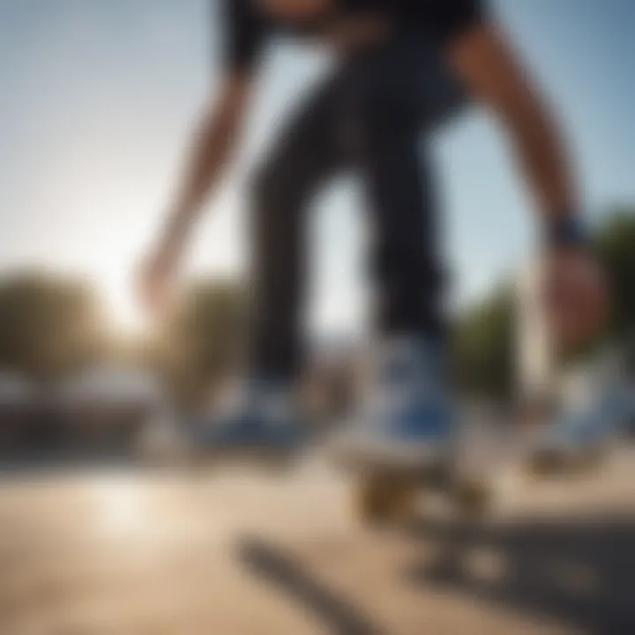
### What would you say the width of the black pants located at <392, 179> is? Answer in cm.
About 36.2 centimetres

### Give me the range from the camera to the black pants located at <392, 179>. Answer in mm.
About 2656 millimetres

